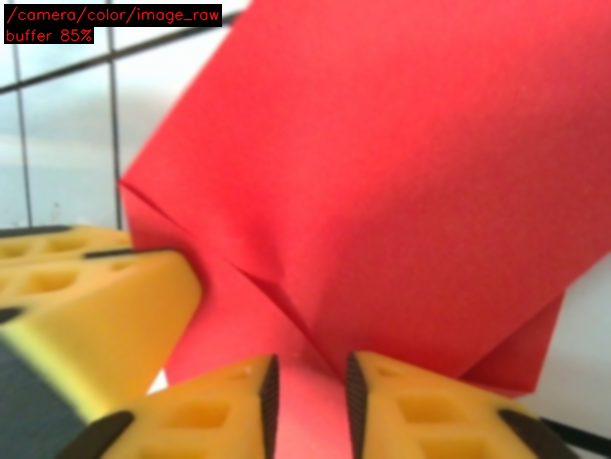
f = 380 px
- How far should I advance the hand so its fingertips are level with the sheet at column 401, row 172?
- About 13 millimeters
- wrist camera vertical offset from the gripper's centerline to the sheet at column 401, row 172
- 47 millimeters up
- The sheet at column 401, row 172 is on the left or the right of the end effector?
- Right
